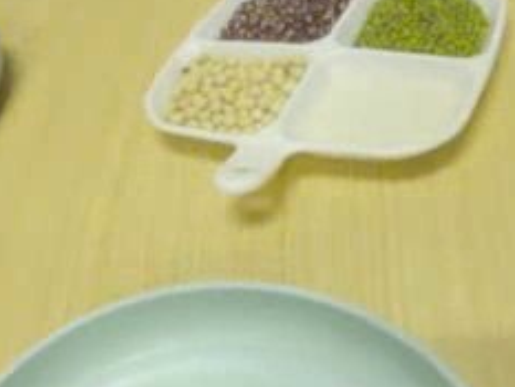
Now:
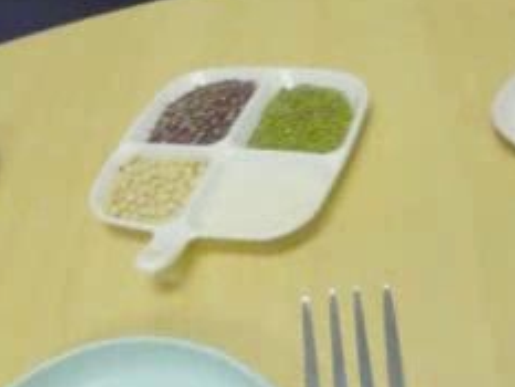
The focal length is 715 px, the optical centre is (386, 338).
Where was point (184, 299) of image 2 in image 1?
[279, 233]
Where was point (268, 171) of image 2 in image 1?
[387, 76]
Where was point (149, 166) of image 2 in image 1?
[223, 67]
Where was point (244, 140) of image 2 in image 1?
[350, 40]
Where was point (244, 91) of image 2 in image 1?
out of view
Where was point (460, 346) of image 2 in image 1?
out of view
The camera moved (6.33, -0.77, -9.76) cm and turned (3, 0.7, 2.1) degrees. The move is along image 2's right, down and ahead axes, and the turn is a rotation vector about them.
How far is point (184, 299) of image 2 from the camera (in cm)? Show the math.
Match in image 1: (279, 233)
Lens distortion: too large to triangulate
Estimated depth ≈ 37.7 cm
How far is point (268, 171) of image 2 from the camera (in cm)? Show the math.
Match in image 1: (387, 76)
Lens distortion: too large to triangulate
Estimated depth ≈ 41.1 cm
